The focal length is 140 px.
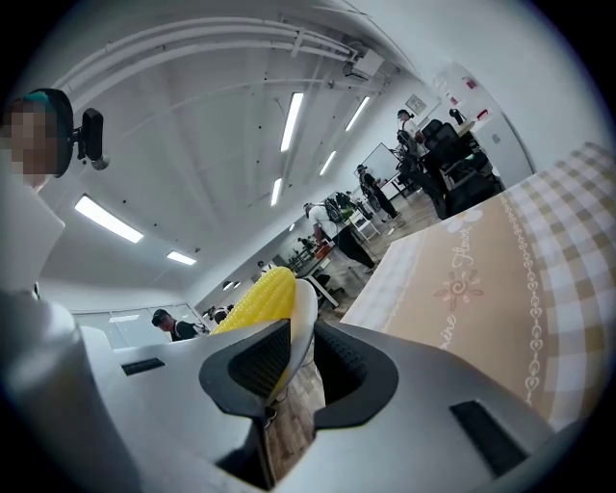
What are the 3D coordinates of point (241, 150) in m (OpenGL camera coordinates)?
(-1.243, 1.787, -2.367)

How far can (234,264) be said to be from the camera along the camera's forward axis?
4109 mm

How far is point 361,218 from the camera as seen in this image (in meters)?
3.29

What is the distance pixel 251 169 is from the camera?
2986 millimetres

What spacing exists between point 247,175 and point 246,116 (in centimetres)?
137.3

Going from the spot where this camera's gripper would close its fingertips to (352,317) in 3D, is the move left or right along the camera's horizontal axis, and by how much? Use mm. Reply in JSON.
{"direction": "right", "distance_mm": 165}

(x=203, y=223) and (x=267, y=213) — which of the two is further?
(x=267, y=213)

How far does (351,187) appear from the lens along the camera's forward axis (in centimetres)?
444.1

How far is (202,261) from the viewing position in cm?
396.4

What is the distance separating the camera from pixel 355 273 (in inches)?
96.71

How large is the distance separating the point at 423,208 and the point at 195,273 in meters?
6.05

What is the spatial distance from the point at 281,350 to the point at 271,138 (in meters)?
3.43

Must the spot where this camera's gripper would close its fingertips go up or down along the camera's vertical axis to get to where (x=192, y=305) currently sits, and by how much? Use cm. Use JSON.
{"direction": "down", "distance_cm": 184.5}

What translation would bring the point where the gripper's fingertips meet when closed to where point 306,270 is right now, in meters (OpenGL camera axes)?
(0.008, -0.342, -2.119)

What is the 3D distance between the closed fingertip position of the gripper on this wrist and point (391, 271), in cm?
51.5

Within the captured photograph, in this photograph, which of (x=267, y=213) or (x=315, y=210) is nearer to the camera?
(x=315, y=210)

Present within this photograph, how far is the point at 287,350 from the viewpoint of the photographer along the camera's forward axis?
90 mm

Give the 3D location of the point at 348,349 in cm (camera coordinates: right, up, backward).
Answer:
(2.3, -5.6, -6.7)

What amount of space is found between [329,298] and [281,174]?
3.41 m

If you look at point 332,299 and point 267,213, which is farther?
point 267,213

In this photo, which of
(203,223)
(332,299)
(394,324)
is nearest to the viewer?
(394,324)

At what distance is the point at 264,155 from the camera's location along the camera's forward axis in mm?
2859

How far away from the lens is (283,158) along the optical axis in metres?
3.32

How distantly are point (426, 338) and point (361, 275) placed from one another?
2.17 metres

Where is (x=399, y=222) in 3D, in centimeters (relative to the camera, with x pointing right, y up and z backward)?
(187.3, 43.3, -262.3)

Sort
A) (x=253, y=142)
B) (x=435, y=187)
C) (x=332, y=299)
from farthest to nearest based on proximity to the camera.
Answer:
(x=253, y=142), (x=332, y=299), (x=435, y=187)

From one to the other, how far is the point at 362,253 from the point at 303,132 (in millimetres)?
2896
